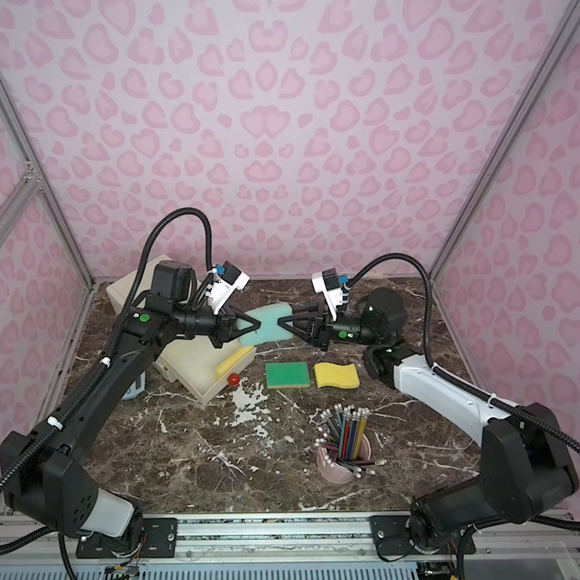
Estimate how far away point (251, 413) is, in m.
0.93
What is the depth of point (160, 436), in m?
0.89
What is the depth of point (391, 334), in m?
0.65
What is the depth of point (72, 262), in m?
1.17
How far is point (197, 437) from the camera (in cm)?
89.0
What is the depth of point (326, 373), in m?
0.98
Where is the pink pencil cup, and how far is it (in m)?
(332, 473), 0.825 m
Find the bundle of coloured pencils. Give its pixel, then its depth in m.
(341, 430), 0.777 m
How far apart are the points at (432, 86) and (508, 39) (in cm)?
15.2
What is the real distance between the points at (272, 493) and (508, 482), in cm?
49.7
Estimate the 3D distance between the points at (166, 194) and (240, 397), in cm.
60.5
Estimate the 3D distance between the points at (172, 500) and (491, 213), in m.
1.11
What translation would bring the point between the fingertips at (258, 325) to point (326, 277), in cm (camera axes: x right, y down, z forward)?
12.2, -9.1, -5.9
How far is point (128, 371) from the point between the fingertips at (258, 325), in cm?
29.0
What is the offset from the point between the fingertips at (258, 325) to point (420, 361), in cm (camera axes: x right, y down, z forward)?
26.9, 5.6, -10.8
